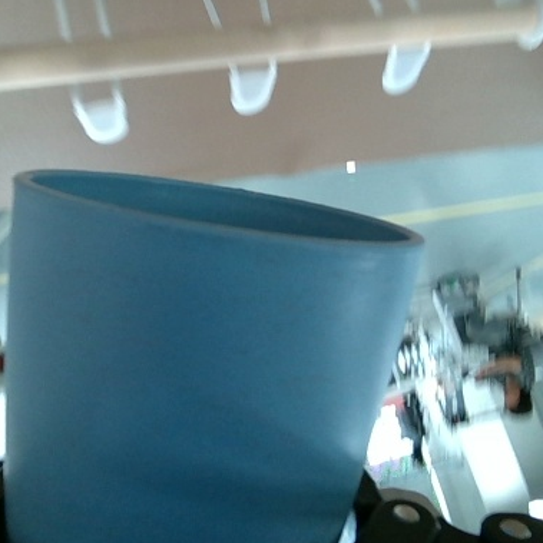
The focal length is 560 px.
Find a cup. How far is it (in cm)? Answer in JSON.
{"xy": [195, 371], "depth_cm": 7.7}
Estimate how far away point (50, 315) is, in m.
0.083
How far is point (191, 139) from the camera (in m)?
0.552
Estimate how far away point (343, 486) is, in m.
0.096
